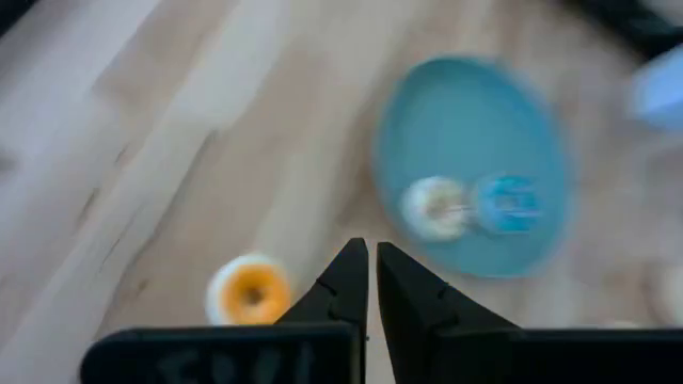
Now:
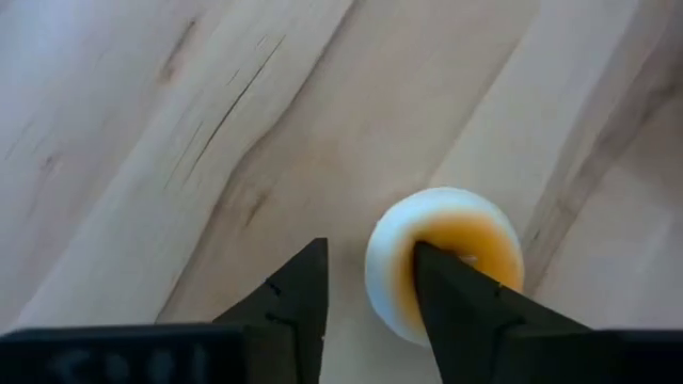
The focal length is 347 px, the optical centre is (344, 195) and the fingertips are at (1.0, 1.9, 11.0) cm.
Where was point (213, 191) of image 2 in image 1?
[112, 286]
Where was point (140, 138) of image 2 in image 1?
[65, 258]
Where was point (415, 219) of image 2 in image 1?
[233, 270]
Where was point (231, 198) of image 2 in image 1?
[123, 289]
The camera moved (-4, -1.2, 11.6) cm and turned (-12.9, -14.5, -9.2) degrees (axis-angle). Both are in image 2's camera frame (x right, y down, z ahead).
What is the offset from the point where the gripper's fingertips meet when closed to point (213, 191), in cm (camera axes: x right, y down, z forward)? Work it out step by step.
Same point in image 1: (112, 286)
Lens distortion: small, but the shift is too small to rely on once the turn is undone
Estimated depth: about 11.1 cm
Right of the camera = (x - centre x) * depth / focal length = (213 - 344) * 11.1 / 347 = -4.2 cm
Down from the camera = (y - centre y) * depth / focal length = (191 - 195) * 11.1 / 347 = -0.1 cm
Offset = (right, down, depth) - fingertips = (-4.2, -0.1, 11.1) - (1.0, 1.9, 11.0) = (-5.2, -2.0, 0.1) cm
Between the fingers? no
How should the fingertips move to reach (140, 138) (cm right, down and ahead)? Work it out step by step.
Same point in image 1: (65, 258)
Lens distortion: too large to triangulate
Estimated depth: about 10.8 cm
Right of the camera = (x - centre x) * depth / focal length = (140 - 344) * 10.8 / 347 = -6.3 cm
Down from the camera = (y - centre y) * depth / focal length = (138 - 195) * 10.8 / 347 = -1.8 cm
Offset = (right, down, depth) - fingertips = (-6.3, -1.8, 10.8) - (1.0, 1.9, 11.0) = (-7.3, -3.7, -0.2) cm
Between the fingers? no
